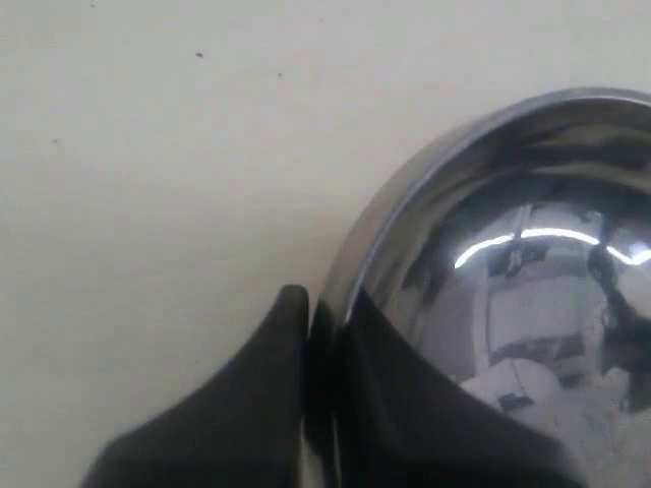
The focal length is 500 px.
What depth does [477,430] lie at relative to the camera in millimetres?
66

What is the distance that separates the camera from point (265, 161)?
178 mm

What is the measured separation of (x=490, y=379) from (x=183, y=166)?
0.392ft

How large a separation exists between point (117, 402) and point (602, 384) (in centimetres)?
15.2

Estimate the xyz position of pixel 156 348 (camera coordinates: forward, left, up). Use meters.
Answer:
(0.161, 0.053, -0.040)

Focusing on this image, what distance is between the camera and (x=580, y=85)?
0.714 feet

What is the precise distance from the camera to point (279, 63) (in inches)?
7.23

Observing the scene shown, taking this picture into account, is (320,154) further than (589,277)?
Yes

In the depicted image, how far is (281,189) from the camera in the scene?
0.583ft

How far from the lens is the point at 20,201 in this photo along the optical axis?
0.512 feet

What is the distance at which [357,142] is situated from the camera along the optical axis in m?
0.188

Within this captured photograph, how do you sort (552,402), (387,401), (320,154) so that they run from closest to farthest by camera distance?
(387,401) → (552,402) → (320,154)

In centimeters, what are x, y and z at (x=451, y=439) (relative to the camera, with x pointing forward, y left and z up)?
(6.4, -1.6, -2.8)

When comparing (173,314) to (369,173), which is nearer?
(173,314)

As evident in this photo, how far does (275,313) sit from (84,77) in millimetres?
111

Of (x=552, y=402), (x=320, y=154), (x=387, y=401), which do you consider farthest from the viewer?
(x=320, y=154)

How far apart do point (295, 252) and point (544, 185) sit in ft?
0.279

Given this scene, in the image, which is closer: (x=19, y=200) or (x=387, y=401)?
(x=387, y=401)

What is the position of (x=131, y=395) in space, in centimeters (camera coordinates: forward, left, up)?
(15.7, 6.0, -5.4)

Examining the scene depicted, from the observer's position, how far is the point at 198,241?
0.552 feet

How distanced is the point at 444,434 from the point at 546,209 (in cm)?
11.7

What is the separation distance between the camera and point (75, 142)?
16.2 cm

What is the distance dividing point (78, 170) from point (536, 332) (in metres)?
0.153
